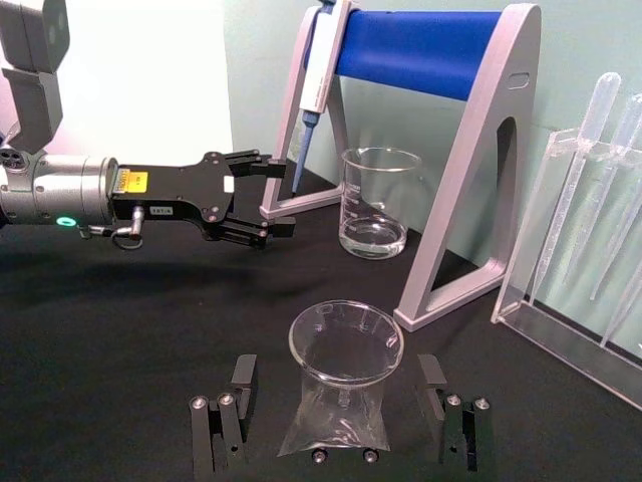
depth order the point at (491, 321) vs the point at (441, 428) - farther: The point at (491, 321).
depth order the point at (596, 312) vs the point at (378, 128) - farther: The point at (378, 128).
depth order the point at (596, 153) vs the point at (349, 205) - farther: The point at (349, 205).
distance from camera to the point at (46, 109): 251 mm.
